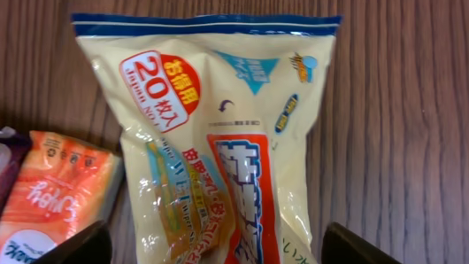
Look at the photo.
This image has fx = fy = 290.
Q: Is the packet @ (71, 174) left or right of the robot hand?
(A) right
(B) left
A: (B)
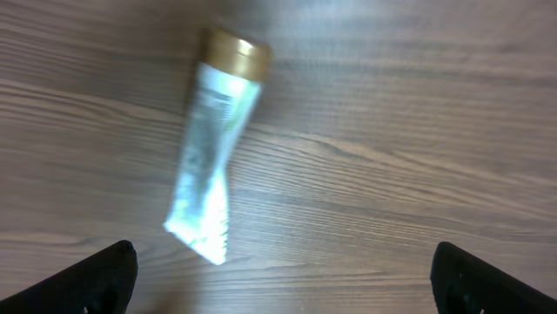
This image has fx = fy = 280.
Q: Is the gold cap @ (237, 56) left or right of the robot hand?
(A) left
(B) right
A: (A)
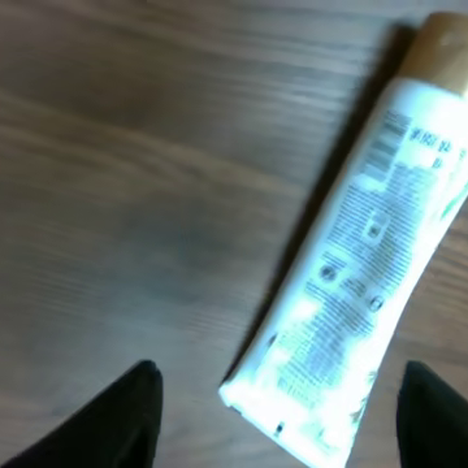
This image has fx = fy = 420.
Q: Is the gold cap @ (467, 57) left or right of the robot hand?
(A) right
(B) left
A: (A)
